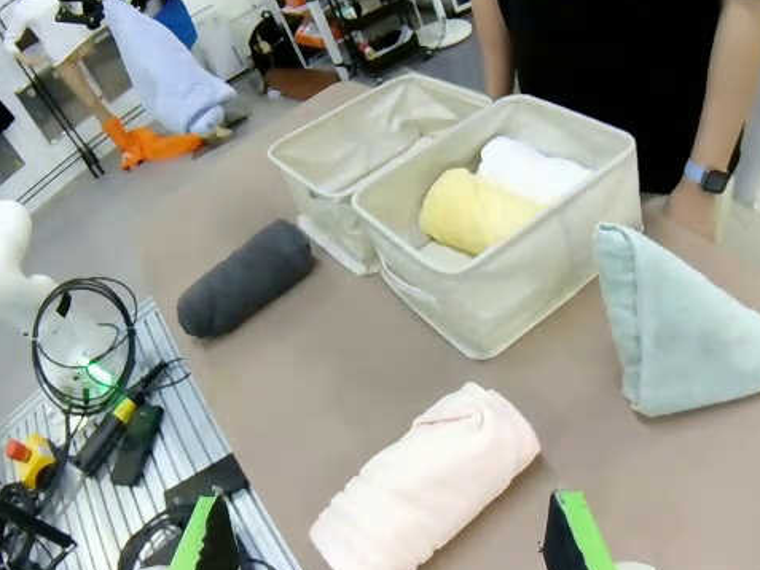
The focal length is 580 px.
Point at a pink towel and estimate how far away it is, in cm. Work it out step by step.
Location: (424, 491)
Edge pixels: (385, 449), (462, 529)
Size in pixels = √((462 - 385)² + (529 - 449)²) = 111 px
Real size ≈ 9.9 cm
Depth = focal length · real size / size in pixels = 580 · 9.9 / 111 = 51.7 cm
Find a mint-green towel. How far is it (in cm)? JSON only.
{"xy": [684, 325], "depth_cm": 44.6}
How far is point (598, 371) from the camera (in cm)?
57.6
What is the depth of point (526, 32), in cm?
74.2
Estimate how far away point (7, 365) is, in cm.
267.3
